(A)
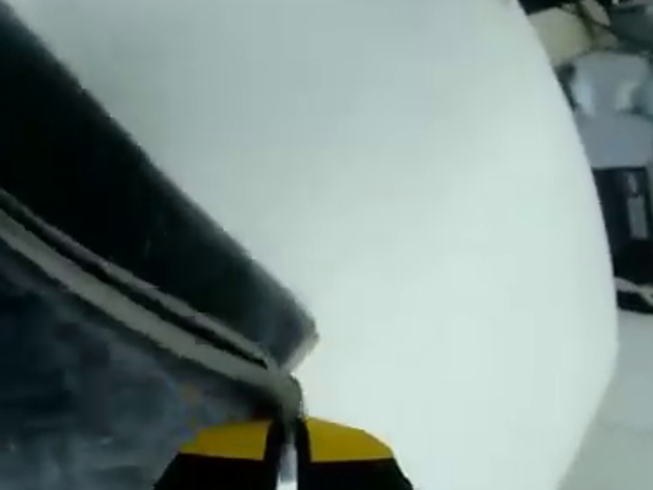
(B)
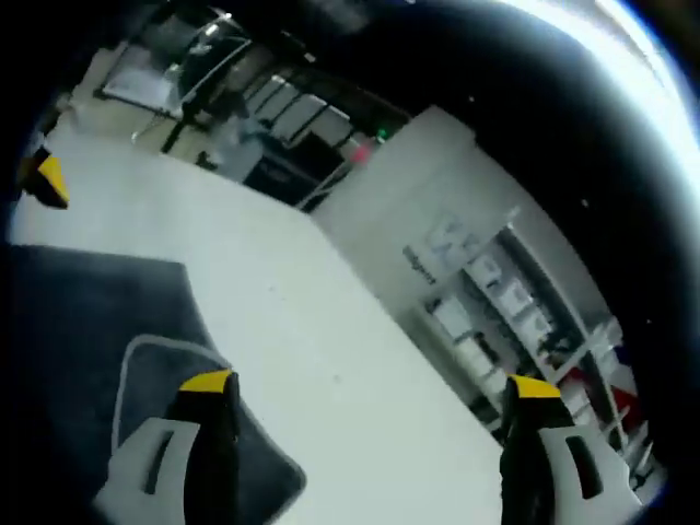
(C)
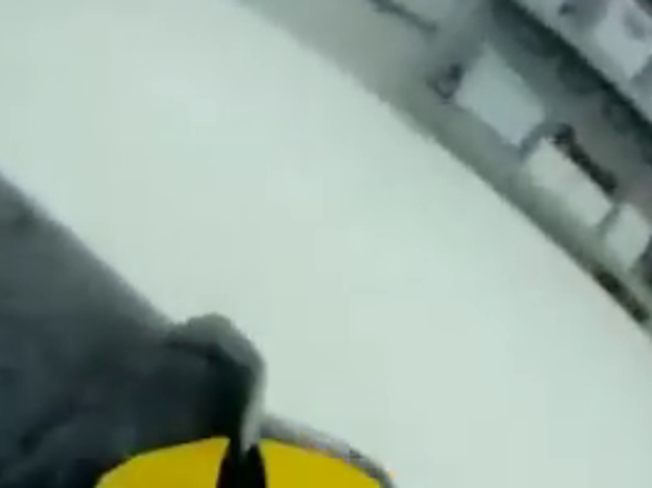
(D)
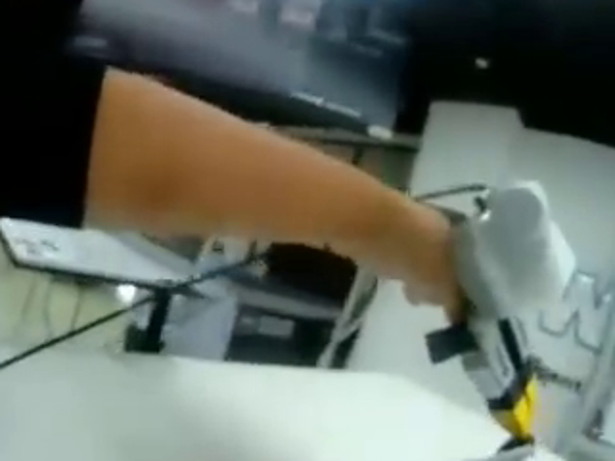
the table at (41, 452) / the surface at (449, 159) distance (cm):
306.6
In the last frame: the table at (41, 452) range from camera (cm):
22.0
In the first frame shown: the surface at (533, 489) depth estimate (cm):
47.0
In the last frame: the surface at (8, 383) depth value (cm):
28.8
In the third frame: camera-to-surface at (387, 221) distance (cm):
44.9
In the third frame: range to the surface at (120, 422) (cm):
13.3
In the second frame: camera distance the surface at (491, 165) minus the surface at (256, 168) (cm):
44.1
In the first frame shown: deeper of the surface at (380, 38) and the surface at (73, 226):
surface at (380, 38)
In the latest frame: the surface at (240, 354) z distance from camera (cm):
233.2
